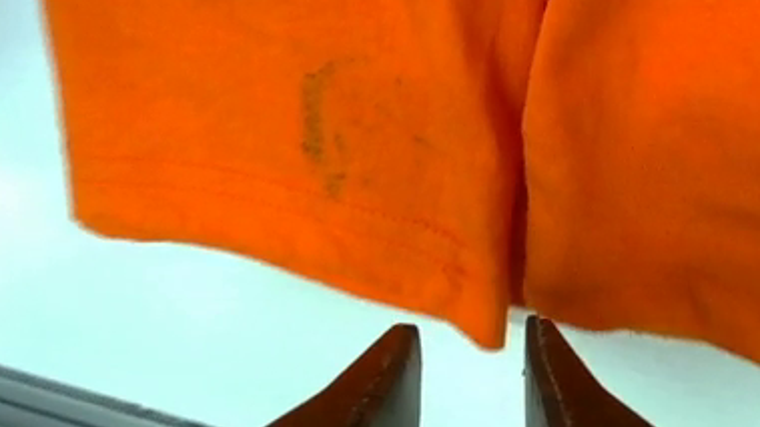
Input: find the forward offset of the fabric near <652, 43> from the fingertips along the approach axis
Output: 4.0 cm.
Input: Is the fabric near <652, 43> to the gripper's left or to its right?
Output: Right.
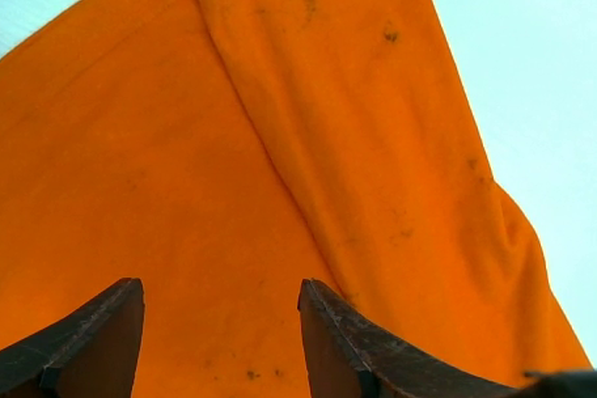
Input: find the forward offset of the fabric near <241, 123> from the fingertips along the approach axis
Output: 11.1 cm.
